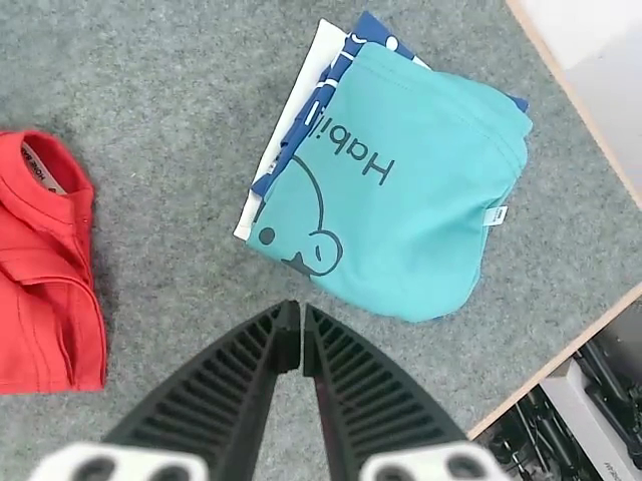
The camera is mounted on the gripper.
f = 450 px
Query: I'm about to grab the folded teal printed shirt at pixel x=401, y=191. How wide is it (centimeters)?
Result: About 12.9 centimeters, judging by the image.
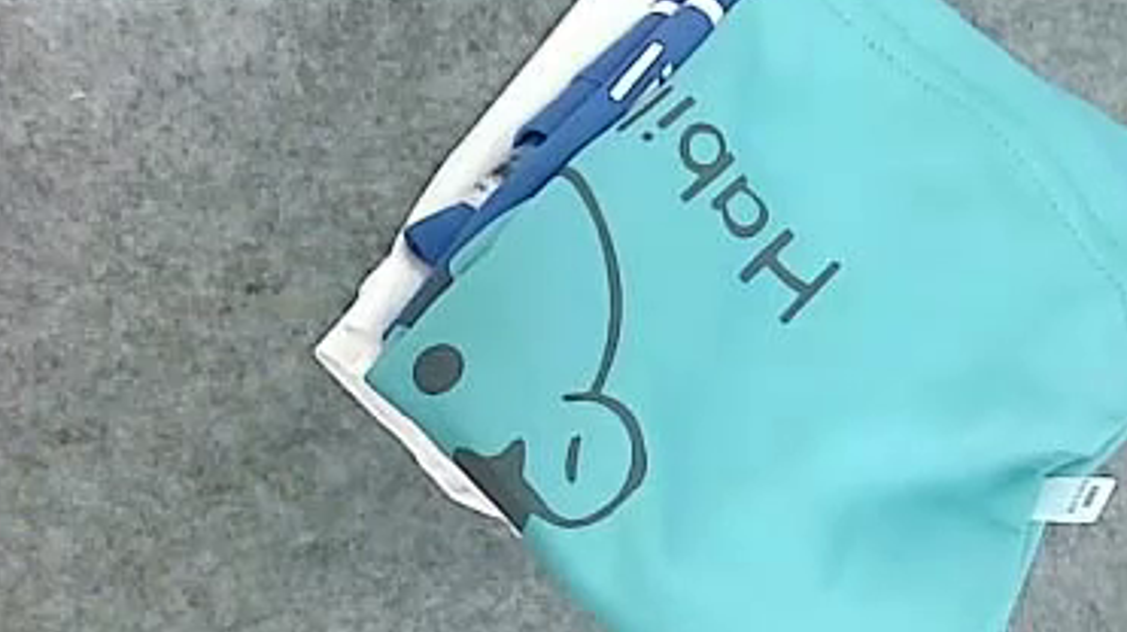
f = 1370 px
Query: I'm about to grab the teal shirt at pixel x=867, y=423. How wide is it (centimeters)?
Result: About 13.0 centimeters, judging by the image.
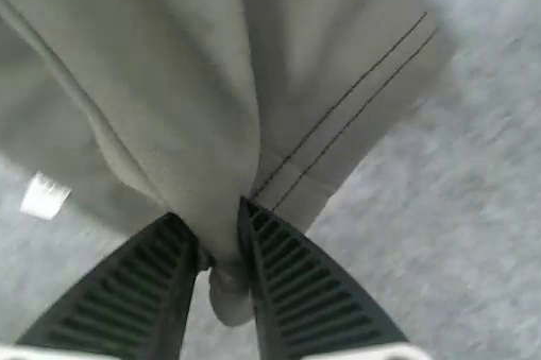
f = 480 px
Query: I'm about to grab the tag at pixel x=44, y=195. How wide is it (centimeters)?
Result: About 1.6 centimeters, judging by the image.
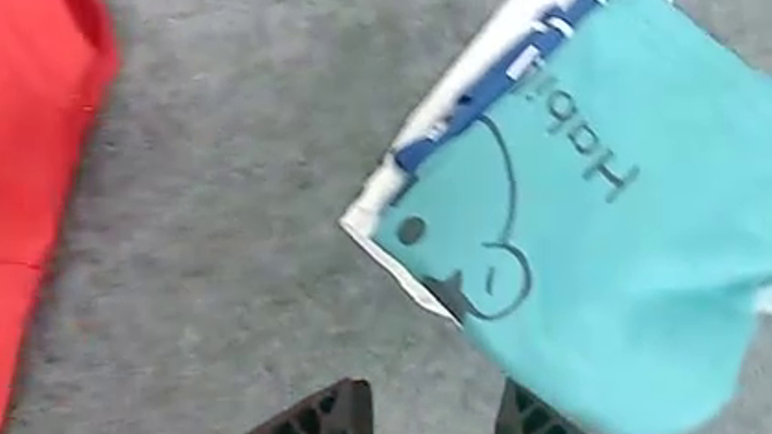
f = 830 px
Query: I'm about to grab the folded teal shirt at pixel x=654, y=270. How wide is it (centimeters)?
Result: About 16.7 centimeters, judging by the image.
